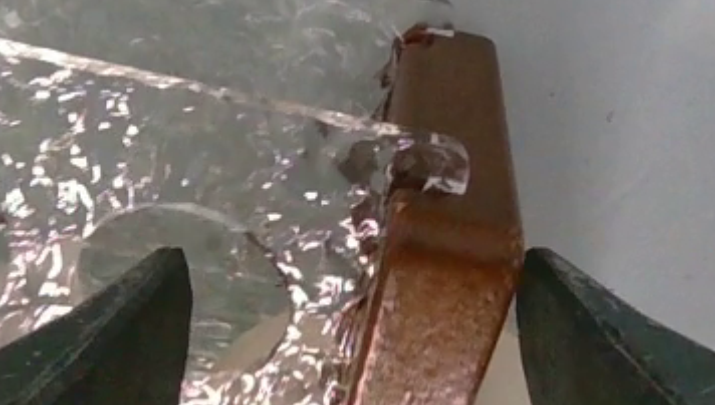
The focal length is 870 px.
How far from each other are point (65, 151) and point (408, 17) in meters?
0.08

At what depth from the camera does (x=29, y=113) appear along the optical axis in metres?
0.12

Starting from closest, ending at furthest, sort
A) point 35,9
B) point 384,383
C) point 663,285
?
1. point 384,383
2. point 35,9
3. point 663,285

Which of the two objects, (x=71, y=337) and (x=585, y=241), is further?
(x=585, y=241)

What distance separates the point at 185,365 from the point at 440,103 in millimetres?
60

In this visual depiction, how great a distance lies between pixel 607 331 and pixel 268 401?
0.06 metres

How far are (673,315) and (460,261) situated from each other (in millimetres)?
117

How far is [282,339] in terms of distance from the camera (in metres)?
0.14

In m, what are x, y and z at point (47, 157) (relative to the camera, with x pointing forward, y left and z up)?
(0.127, 0.046, 0.007)

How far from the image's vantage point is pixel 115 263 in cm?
13.5

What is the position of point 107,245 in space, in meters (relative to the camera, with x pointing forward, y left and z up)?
(0.133, 0.038, -0.007)

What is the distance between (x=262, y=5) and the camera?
179 millimetres

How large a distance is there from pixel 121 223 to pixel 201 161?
1.8 cm

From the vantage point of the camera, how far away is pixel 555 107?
0.18m

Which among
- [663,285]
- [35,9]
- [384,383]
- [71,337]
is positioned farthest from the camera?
[663,285]

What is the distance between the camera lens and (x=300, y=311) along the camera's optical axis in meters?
0.13

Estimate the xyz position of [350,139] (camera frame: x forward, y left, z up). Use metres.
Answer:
(0.119, 0.001, 0.009)

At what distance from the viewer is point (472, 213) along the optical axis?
0.12 meters

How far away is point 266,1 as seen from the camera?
17.8 centimetres

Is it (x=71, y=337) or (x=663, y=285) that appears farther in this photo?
(x=663, y=285)

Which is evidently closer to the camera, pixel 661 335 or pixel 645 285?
pixel 661 335

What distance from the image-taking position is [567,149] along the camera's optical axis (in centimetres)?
19.0

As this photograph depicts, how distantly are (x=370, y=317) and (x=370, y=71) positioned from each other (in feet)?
0.25
